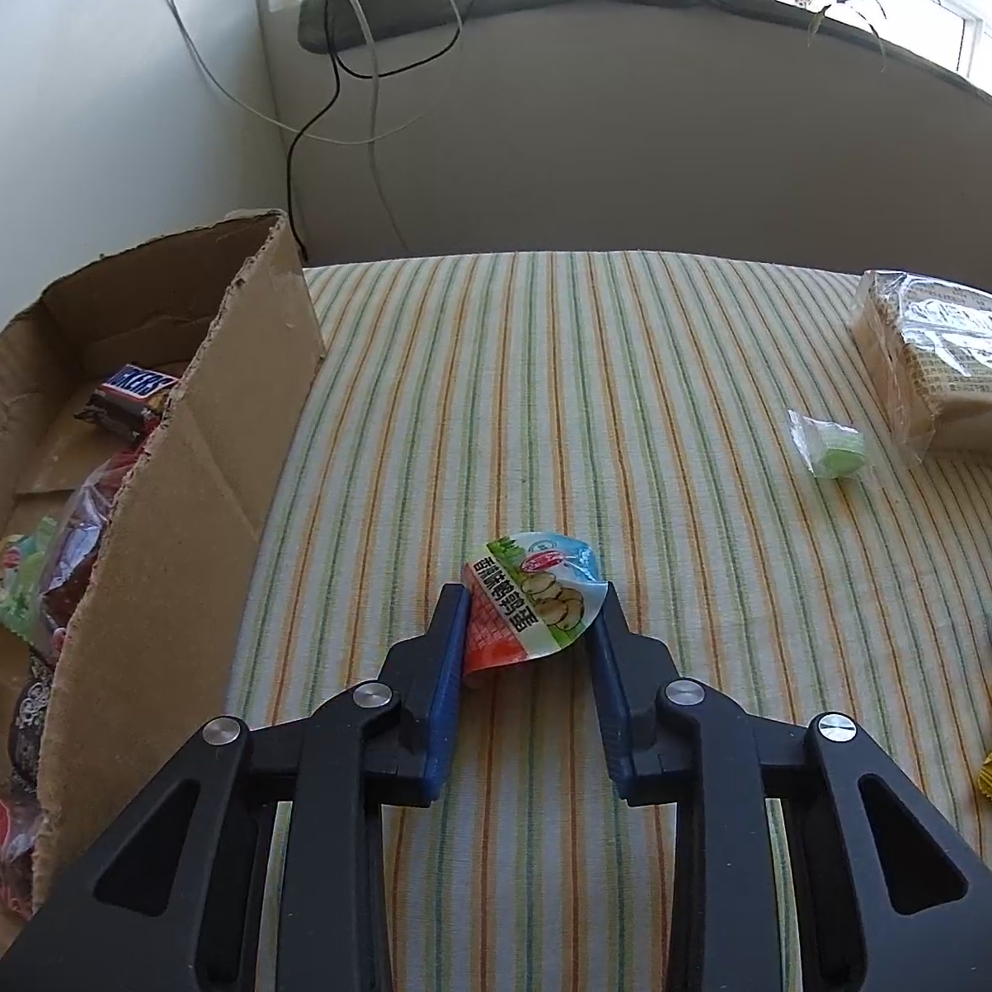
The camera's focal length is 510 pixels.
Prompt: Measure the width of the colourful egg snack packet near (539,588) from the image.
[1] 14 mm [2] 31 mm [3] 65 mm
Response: 2

